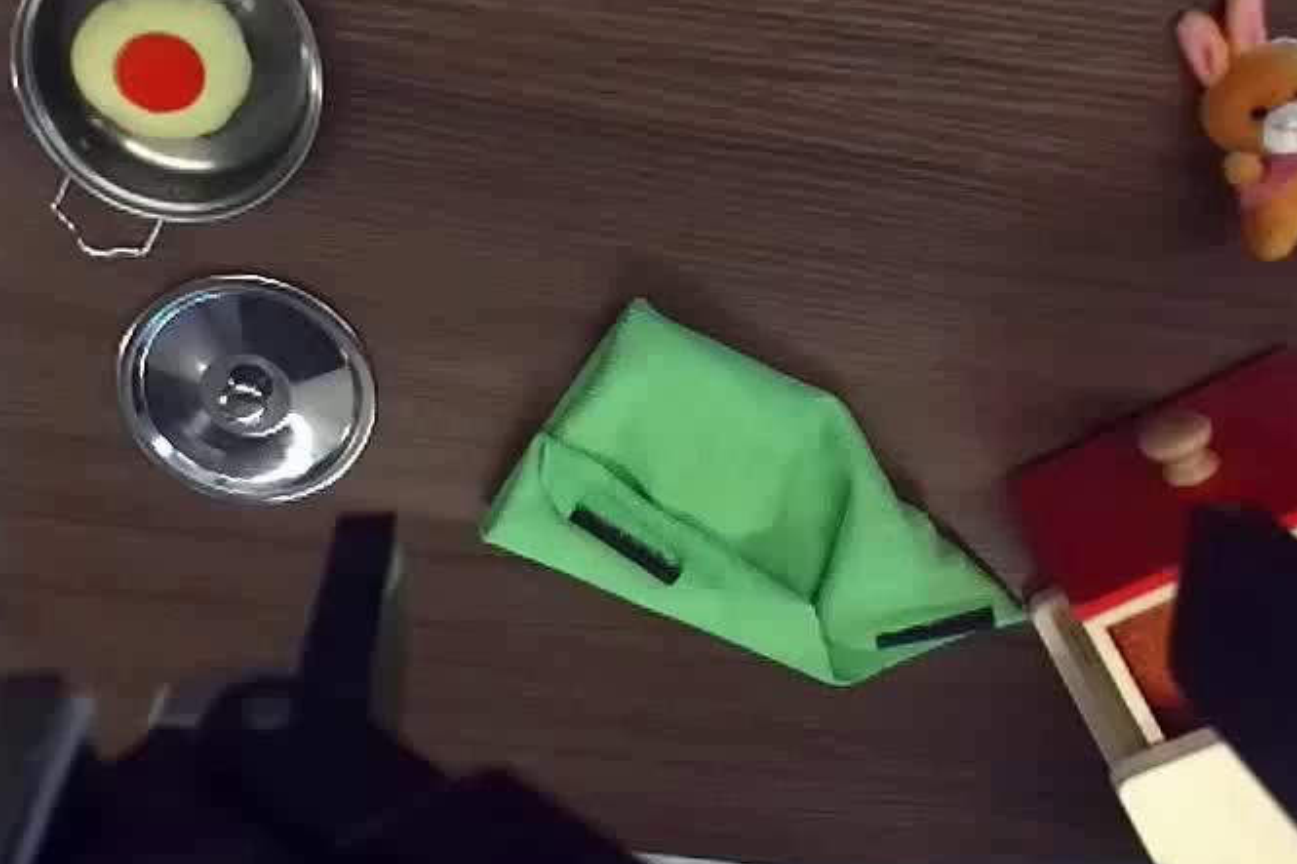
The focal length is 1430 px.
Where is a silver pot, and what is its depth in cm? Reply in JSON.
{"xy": [176, 180], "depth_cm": 48.8}
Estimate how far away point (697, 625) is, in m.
0.552
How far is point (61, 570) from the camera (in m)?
0.581
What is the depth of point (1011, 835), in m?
0.638
